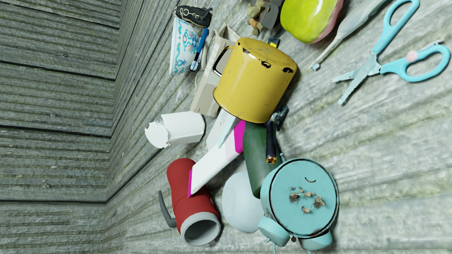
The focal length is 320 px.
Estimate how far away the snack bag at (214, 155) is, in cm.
60.9
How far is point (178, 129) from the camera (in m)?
0.72
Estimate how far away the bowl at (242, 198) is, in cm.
54.9
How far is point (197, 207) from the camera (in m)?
0.65
